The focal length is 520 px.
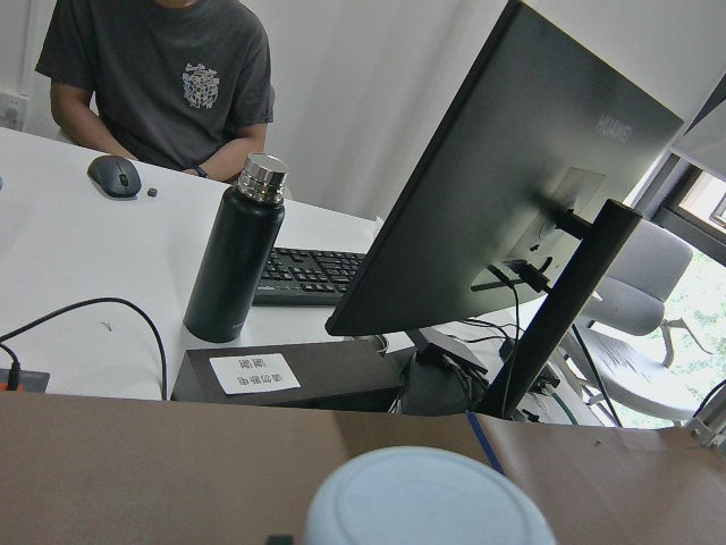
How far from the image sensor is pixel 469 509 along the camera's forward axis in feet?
0.646

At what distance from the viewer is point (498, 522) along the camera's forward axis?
197mm

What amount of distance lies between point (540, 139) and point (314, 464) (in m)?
0.343

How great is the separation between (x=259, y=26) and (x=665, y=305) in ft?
6.187

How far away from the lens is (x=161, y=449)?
0.358 metres

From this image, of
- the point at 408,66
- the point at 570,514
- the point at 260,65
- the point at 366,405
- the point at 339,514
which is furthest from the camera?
the point at 408,66

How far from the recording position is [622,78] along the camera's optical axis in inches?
20.37

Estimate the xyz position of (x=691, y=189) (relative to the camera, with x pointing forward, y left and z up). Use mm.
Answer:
(2152, -1345, 336)

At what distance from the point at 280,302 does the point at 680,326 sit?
183.0 centimetres

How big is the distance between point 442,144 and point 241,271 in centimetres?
28.8

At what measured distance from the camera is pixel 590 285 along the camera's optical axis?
584 millimetres

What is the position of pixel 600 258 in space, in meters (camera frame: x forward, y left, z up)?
(0.571, -0.257, 0.014)

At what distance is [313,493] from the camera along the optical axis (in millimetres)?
377

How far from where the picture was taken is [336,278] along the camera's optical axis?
2.778 ft

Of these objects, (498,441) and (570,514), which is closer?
(570,514)

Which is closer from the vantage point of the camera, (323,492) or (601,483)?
(323,492)

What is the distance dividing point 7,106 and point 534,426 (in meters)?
2.094

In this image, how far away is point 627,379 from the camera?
1.764 meters

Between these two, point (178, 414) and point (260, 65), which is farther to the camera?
point (260, 65)

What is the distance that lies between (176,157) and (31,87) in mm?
1077

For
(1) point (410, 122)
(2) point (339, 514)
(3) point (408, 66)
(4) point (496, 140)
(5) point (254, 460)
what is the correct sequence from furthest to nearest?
(1) point (410, 122)
(3) point (408, 66)
(4) point (496, 140)
(5) point (254, 460)
(2) point (339, 514)

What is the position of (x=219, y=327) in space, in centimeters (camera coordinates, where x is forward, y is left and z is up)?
(61.8, 17.1, -6.7)

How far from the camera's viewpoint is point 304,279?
31.78 inches
